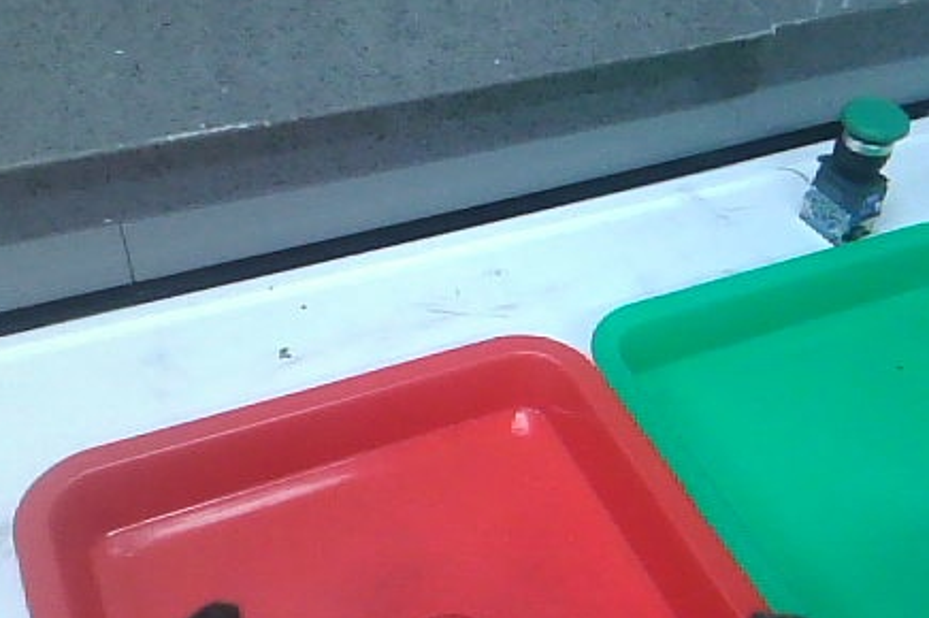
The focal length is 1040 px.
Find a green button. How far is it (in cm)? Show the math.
Pixel: (874, 118)
Opposite edges: (842, 120), (908, 120)
Apparent size = 908 − 842 = 66 px
True size ≈ 3.7 cm
Distance = focal length × true size / apparent size = 1040 × 3.7 / 66 = 58.3 cm
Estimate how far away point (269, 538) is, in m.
0.457
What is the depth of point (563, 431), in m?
0.502
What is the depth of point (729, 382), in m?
0.542
